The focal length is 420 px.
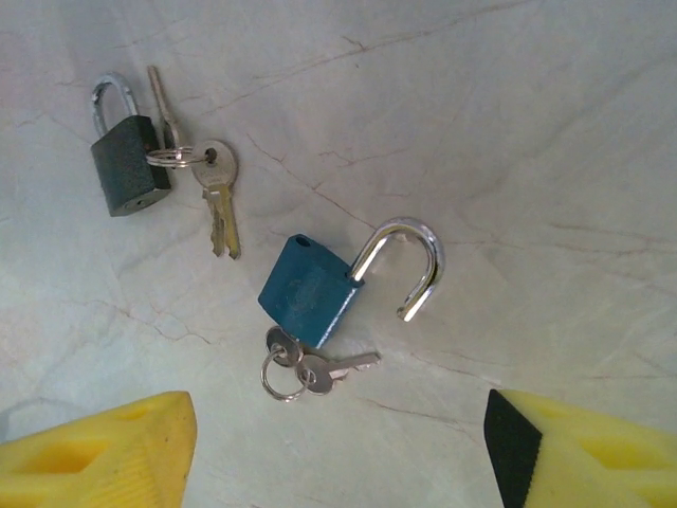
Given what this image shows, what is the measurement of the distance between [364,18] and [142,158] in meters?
0.088

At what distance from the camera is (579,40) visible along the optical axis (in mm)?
83

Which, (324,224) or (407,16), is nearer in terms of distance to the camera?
(407,16)

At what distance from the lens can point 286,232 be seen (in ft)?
0.427

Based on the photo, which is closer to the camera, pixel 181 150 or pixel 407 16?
pixel 407 16

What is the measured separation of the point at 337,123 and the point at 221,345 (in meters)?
0.091

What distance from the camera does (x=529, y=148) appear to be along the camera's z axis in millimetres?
91

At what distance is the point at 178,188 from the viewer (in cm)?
15.3

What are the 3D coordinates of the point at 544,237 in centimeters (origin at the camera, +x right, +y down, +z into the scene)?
(4.7, -0.4, 9.2)

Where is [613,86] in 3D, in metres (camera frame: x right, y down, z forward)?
(0.055, -0.034, 0.082)

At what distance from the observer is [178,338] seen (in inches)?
6.58

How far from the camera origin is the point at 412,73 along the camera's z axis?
10.2 cm

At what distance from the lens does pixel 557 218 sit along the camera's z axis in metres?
0.090

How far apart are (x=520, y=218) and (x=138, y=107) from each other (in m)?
0.135

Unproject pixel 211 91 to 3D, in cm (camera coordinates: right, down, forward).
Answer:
(-4.1, -5.4, 13.7)

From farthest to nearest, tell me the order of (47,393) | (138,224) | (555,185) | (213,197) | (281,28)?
(47,393)
(138,224)
(213,197)
(281,28)
(555,185)

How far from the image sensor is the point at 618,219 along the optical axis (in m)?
0.085

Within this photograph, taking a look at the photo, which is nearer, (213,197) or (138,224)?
(213,197)

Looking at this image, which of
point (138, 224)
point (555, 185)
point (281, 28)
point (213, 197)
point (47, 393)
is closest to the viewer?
point (555, 185)

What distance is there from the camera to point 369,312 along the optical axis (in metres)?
0.119

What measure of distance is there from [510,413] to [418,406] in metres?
0.039

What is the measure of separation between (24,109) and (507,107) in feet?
0.734
